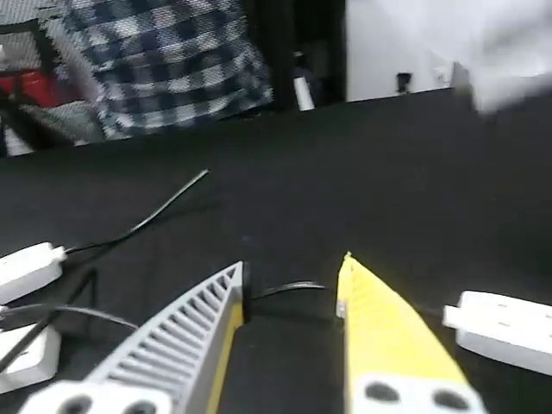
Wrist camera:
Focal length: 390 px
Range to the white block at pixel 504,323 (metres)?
0.20 metres.
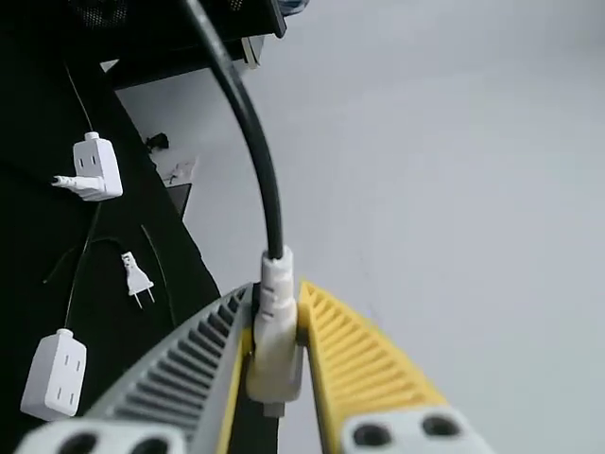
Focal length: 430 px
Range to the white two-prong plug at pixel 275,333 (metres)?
0.12 metres.
